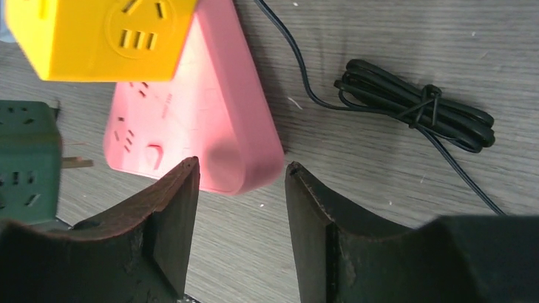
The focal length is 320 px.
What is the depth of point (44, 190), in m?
0.165
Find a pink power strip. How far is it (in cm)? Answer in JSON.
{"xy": [197, 114], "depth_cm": 15.4}
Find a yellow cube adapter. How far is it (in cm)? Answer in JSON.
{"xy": [100, 1], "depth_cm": 11.7}
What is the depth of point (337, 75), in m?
0.159
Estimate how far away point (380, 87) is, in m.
0.140
